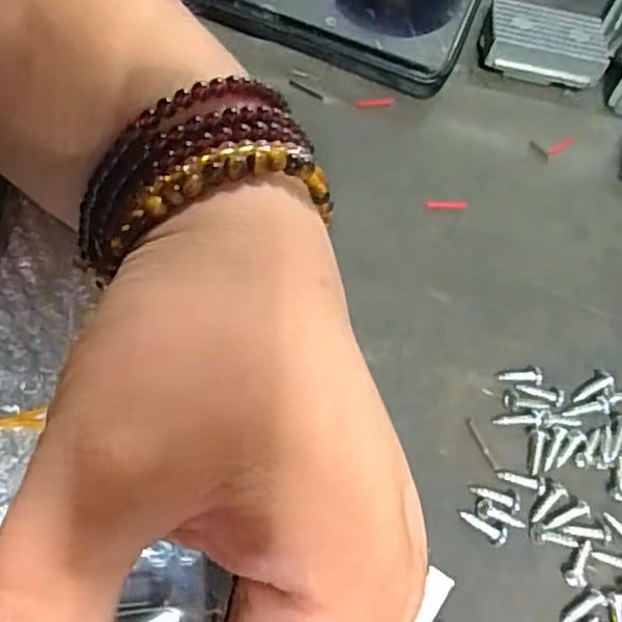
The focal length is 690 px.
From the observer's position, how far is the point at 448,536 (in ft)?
0.69

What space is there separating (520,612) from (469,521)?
0.087 feet

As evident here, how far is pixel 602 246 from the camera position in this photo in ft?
0.87

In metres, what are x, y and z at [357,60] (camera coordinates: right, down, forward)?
(0.017, -0.097, 0.270)

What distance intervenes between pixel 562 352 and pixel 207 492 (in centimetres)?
16.3

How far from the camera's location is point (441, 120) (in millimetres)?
272

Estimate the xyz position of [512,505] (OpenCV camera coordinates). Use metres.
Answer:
(0.058, 0.057, 0.214)

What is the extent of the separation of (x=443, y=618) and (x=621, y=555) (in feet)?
0.19

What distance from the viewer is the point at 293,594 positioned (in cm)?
10.9

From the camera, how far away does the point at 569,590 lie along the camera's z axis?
209mm

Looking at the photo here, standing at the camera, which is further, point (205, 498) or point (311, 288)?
point (311, 288)

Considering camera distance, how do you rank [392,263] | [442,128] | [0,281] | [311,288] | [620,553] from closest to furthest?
[311,288], [0,281], [620,553], [392,263], [442,128]

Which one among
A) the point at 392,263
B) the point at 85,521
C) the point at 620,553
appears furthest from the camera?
the point at 392,263

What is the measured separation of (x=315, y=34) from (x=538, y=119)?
9.3 cm

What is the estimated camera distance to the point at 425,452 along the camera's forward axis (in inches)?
8.63

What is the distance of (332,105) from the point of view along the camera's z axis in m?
0.27

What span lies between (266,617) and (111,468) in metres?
0.03

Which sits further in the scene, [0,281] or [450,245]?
[450,245]

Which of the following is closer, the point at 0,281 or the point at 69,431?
the point at 69,431

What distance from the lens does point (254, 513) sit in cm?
11.1

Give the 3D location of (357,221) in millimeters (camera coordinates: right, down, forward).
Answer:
(15, -32, 252)

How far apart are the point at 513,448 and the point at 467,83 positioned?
0.480ft

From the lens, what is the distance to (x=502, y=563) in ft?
0.69
